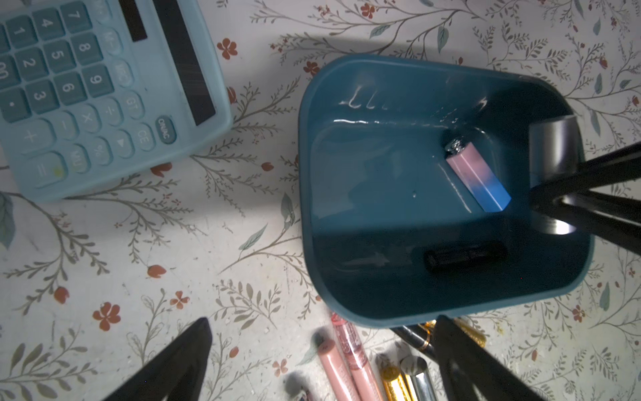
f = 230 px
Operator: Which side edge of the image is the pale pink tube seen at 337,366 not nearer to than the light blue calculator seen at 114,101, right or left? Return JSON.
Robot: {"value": "left"}
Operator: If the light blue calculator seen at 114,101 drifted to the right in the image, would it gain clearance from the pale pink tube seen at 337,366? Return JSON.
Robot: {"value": "no"}
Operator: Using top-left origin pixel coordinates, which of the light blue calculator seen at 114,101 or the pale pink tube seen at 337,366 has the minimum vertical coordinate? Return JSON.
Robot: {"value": "the light blue calculator"}
